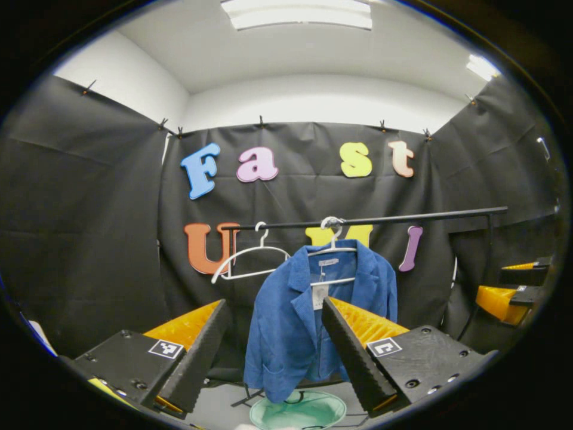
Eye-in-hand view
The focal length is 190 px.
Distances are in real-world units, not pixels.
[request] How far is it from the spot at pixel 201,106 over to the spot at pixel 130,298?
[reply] 2100 millimetres.
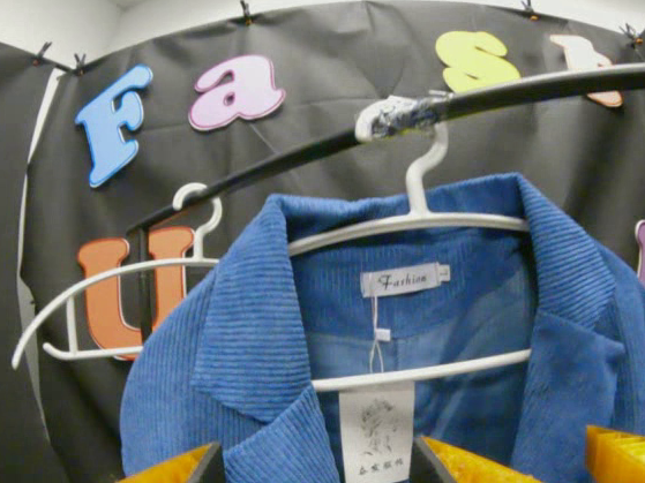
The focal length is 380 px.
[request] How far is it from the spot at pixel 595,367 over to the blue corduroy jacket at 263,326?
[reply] 188 millimetres.
